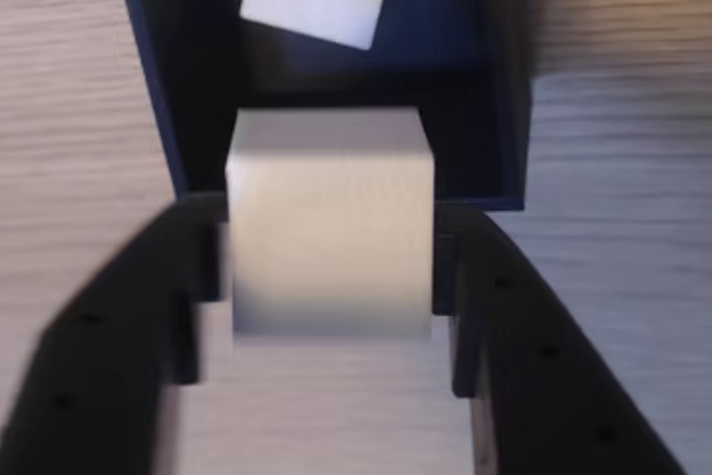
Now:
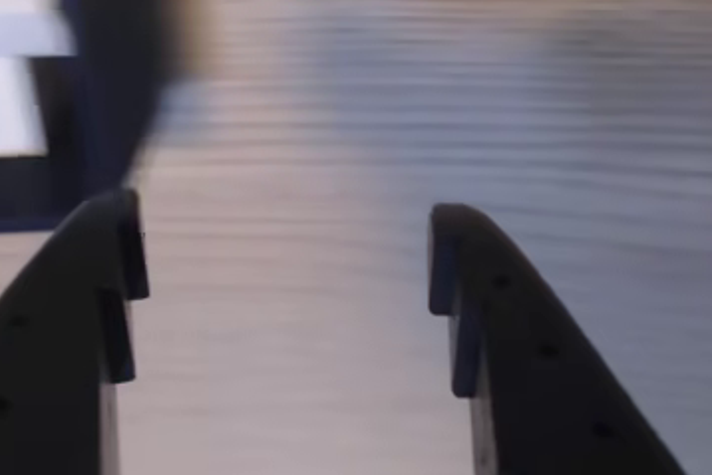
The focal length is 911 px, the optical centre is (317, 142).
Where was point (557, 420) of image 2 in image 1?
on the gripper
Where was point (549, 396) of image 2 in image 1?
on the gripper
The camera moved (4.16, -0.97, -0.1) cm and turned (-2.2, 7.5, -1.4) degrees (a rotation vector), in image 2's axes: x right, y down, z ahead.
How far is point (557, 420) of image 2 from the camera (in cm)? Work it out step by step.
In image 1: it moves with the camera, so can't triangulate
Depth ≈ 8.5 cm
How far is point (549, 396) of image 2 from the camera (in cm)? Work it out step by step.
In image 1: it moves with the camera, so can't triangulate
Depth ≈ 8.8 cm
